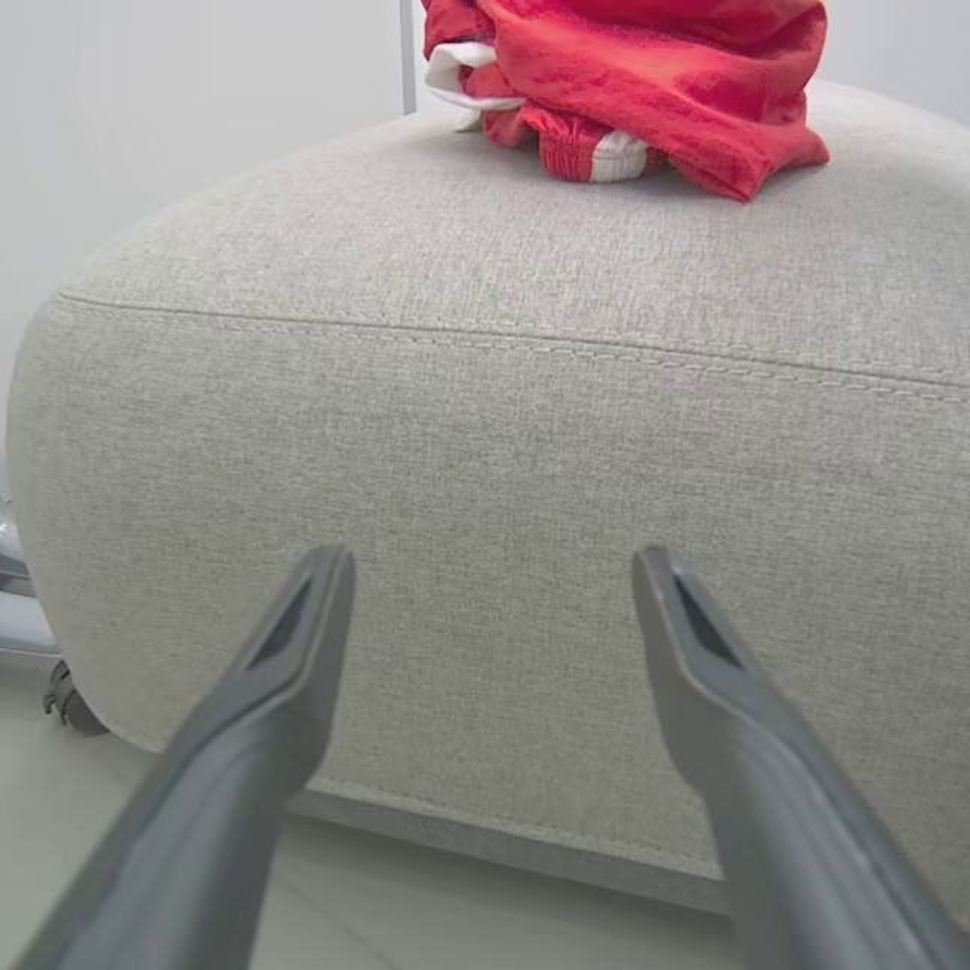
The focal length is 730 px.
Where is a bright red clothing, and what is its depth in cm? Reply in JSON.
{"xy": [665, 59], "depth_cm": 27.4}
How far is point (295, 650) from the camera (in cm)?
8.6
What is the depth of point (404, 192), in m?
0.303
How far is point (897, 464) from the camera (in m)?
0.215
